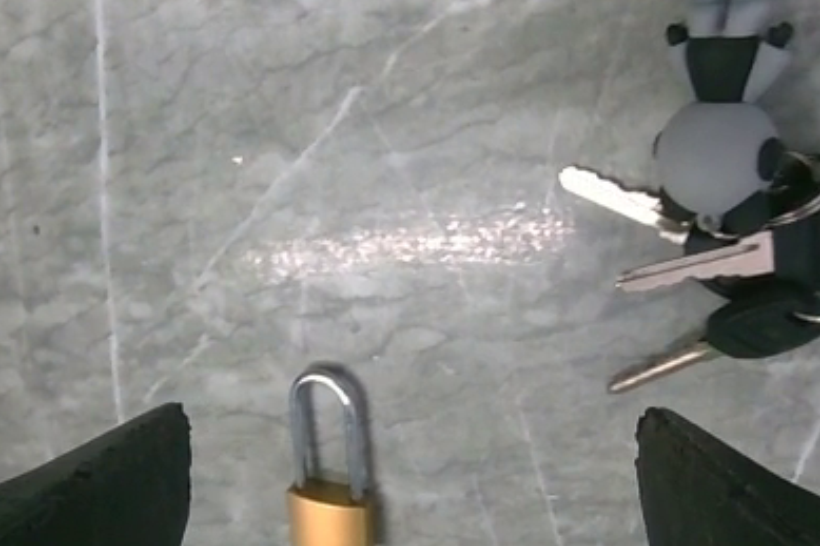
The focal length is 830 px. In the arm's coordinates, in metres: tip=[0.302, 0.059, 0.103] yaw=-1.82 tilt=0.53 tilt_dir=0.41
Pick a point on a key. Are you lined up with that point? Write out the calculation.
Key: at (781, 317)
Going straight down, the gripper lands at: (542, 242)
Offset right in the picture ≈ 0.063 m
Offset up in the picture ≈ -0.007 m
Picture right, in the arm's axes = (cos(yaw), sin(yaw)) = (cos(-1.82), sin(-1.82)) = (-0.247, -0.969)
Picture up, in the arm's axes = (-sin(yaw), cos(yaw)) = (0.969, -0.247)
Move = offset right × picture right + offset up × picture up = 0.063 × (-0.247, -0.969) + (-0.007) × (0.969, -0.247) = (-0.022, -0.059) m
Target = tip + move = (0.302, 0.059) + (-0.022, -0.059) = (0.280, 0.000) m
Length of the move = √((-0.022)² + (-0.059)²) = 0.063 m
Lined up (within 0.02 m)? 0.063 ≥ 0.02, so no
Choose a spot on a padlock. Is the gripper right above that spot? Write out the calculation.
Padlock: at (327, 511)
Going straight down, the gripper lands at: (542, 242)
Offset right in the picture ≈ -0.066 m
Offset up in the picture ≈ -0.102 m
Picture right, in the arm's axes = (cos(yaw), sin(yaw)) = (cos(-1.82), sin(-1.82)) = (-0.247, -0.969)
Picture up, in the arm's axes = (-sin(yaw), cos(yaw)) = (0.969, -0.247)
Move = offset right × picture right + offset up × picture up = -0.066 × (-0.247, -0.969) + (-0.102) × (0.969, -0.247) = (-0.083, 0.089) m
Target = tip + move = (0.302, 0.059) + (-0.083, 0.089) = (0.219, 0.148) m
Length of the move = √((-0.083)² + 0.089²) = 0.122 m
Lined up (within 0.02 m)? 0.122 ≥ 0.02, so no
